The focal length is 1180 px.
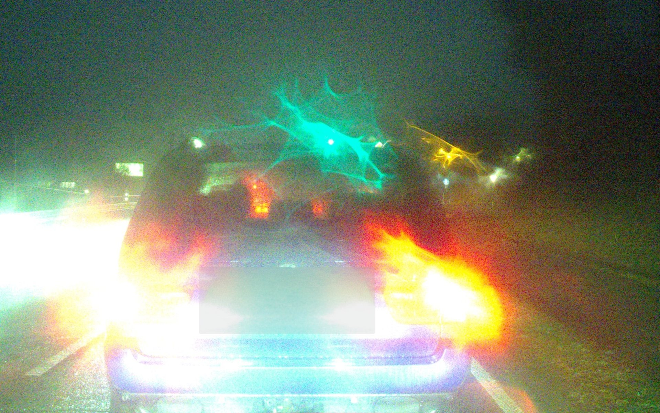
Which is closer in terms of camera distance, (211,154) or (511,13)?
(211,154)

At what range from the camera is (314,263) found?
17.4ft

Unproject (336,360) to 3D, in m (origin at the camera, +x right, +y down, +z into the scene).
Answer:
(0.04, 0.70, 5.26)

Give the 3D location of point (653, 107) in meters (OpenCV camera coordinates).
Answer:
(8.63, -2.48, 31.17)

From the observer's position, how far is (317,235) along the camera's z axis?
5.31m

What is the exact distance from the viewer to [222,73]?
541 centimetres

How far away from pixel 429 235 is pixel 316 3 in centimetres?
116

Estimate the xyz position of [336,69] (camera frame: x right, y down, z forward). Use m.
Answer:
(0.04, -0.58, 5.23)

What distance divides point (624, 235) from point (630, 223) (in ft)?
2.82

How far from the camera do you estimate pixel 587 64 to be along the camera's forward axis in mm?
36033

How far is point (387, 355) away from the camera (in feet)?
17.4

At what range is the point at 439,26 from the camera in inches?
207

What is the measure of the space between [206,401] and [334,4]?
187cm

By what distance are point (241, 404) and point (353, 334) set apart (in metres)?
0.59

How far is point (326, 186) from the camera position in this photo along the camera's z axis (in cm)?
537

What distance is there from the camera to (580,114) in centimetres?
3729

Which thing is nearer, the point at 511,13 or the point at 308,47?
the point at 308,47

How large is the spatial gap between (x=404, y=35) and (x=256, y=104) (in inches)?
29.6

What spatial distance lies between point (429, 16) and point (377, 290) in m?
1.24

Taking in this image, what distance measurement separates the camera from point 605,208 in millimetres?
32739
